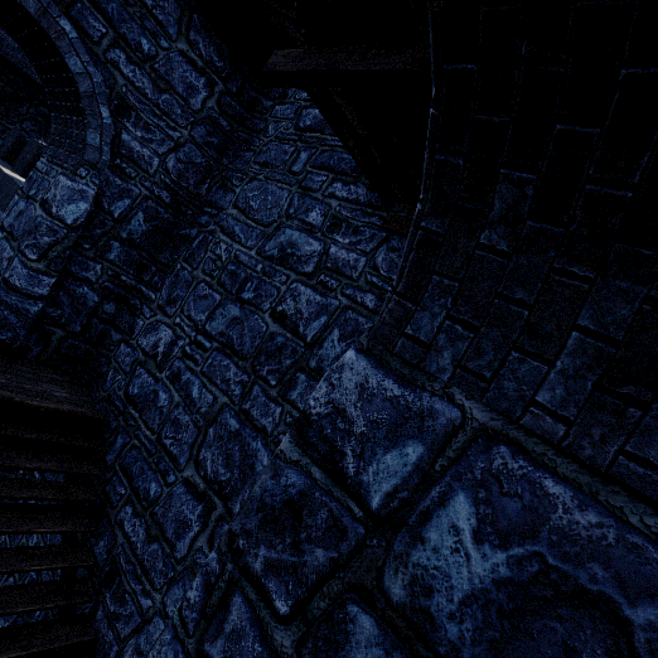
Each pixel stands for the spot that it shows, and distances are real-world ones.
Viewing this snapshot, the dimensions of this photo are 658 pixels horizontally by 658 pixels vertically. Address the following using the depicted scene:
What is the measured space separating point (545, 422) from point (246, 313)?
14.3 feet

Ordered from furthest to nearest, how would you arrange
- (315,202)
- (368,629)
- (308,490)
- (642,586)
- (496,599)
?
(315,202) → (308,490) → (368,629) → (496,599) → (642,586)

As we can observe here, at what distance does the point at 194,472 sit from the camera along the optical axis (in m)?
4.77

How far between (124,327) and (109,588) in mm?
3876

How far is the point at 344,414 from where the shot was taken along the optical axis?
201 cm

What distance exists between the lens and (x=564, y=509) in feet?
4.41

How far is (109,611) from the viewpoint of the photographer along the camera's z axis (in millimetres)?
4667

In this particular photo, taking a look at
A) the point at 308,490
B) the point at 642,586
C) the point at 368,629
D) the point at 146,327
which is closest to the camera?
the point at 642,586

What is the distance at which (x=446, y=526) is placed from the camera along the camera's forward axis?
1538mm

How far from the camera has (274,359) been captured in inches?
187

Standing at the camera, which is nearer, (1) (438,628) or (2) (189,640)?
(1) (438,628)

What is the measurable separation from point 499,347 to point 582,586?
898mm

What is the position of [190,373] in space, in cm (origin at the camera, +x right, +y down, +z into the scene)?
(-184, 62, 553)

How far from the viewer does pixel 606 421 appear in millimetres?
1359

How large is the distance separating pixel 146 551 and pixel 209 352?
247 centimetres

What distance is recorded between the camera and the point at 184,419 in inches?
206

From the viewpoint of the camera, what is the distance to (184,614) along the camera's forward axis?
6.87ft

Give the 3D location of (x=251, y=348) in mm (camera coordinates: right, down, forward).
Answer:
(-944, 256, 5054)

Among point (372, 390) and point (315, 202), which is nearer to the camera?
point (372, 390)

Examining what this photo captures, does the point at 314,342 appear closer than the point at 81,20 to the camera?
Yes

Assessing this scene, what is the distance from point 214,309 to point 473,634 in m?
5.09

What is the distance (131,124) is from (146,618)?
6.52 m

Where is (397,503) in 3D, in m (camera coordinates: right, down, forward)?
(0.30, 0.76, 1.68)
